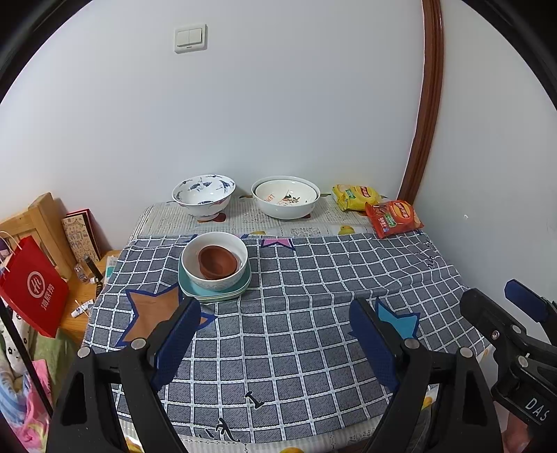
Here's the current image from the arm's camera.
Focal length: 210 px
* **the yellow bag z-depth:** 25.0 in
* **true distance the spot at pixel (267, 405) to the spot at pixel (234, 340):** 4.8 in
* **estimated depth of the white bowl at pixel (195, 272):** 14.3 in
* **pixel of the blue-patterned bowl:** No blue-patterned bowl visible
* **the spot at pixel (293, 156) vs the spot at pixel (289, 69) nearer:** The spot at pixel (289, 69)
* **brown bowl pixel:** (218, 261)
